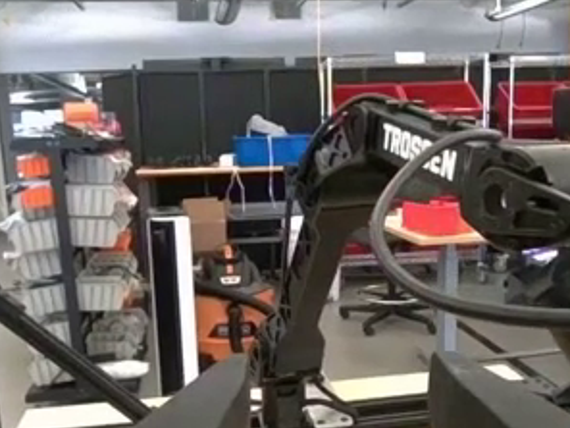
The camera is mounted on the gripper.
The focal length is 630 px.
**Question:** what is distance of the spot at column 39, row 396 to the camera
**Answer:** Approximately 2514 mm.

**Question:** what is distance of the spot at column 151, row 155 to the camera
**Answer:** Approximately 4472 mm.

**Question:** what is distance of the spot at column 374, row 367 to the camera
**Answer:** Approximately 3017 mm.

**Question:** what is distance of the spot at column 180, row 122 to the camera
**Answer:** Approximately 4506 mm.

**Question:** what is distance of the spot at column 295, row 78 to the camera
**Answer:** Approximately 4592 mm.

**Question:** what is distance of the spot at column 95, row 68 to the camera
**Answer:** Approximately 5067 mm.

